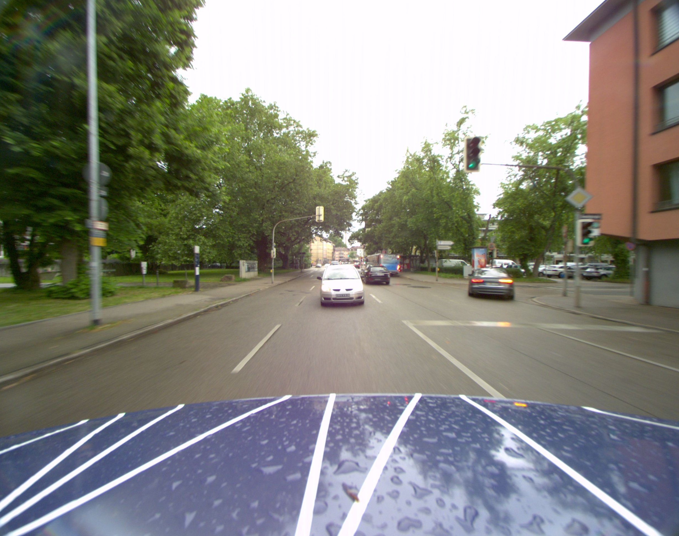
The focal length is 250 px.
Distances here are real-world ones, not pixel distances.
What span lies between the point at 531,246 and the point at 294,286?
951 inches

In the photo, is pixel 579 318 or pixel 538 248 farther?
pixel 538 248

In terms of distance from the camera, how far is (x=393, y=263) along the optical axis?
31.2 meters

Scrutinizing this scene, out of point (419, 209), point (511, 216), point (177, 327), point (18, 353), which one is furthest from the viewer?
point (419, 209)

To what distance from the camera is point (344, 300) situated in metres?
8.97

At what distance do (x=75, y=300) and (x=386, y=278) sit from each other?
15.3m

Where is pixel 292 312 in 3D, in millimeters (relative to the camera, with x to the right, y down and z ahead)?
(-1694, 1618, 9107)

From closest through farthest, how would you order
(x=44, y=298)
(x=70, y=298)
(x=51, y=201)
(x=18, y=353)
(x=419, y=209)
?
(x=18, y=353) < (x=51, y=201) < (x=70, y=298) < (x=44, y=298) < (x=419, y=209)

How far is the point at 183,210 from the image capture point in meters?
24.0

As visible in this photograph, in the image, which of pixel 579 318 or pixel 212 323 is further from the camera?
pixel 579 318

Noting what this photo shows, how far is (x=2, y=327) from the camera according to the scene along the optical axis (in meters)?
6.03

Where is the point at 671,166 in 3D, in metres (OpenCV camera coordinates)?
(11.26, -3.42, 8.88)

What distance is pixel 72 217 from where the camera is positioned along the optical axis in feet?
28.7

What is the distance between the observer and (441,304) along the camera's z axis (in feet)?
34.6

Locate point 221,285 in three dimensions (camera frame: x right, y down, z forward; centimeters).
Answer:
(-926, 135, 1956)

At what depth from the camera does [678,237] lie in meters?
8.51

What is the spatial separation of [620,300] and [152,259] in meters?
38.5

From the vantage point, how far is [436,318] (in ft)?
25.5

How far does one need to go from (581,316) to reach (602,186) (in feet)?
19.7

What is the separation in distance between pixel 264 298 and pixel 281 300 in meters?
1.71

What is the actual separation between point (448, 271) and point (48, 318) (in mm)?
34632

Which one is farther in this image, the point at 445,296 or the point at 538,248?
the point at 538,248

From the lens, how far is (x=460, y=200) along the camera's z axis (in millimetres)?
26240
